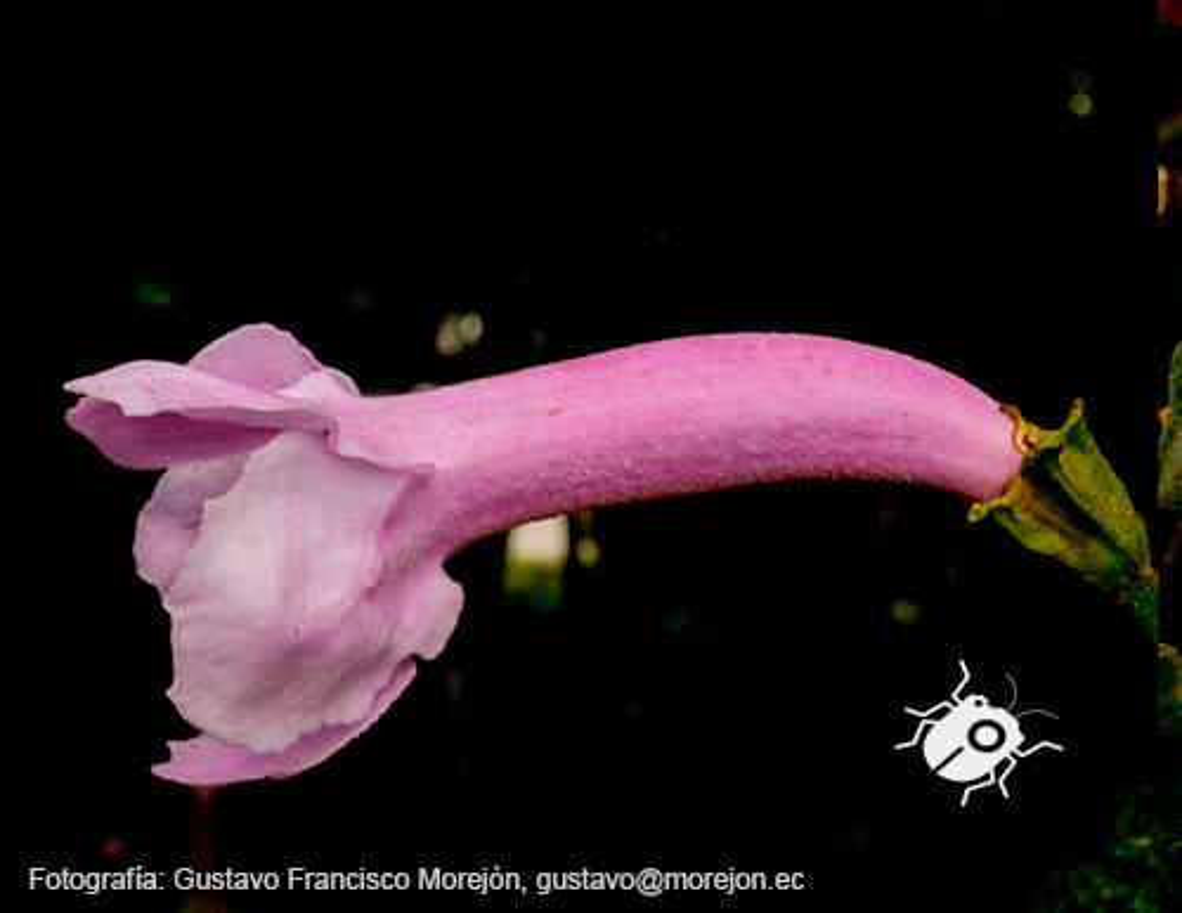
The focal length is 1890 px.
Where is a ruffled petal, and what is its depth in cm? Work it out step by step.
Pixel: (301, 594)
Edges: (213, 736), (379, 467)
Size in the image = sqrt((379 - 213)**2 + (736 - 467)**2) = 316 px
Actual size ~ 1.7 cm
Depth = focal length * actual size / size in the image = 1890 * 1.7 / 316 = 10.2 cm
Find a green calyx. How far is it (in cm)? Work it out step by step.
Pixel: (1076, 514)
Edges: (1003, 408), (1157, 637)
Size in the image = sqrt((1157 - 1003)**2 + (637 - 408)**2) = 276 px
Actual size ~ 1.6 cm
Depth = focal length * actual size / size in the image = 1890 * 1.6 / 276 = 11.0 cm
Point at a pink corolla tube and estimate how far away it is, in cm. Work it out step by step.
Pixel: (443, 474)
Edges: (138, 566), (975, 389)
Size in the image = sqrt((975 - 138)**2 + (566 - 389)**2) = 856 px
Actual size ~ 4.9 cm
Depth = focal length * actual size / size in the image = 1890 * 4.9 / 856 = 10.8 cm
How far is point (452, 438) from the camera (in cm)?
11.0
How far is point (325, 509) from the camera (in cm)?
10.5
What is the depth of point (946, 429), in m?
0.11
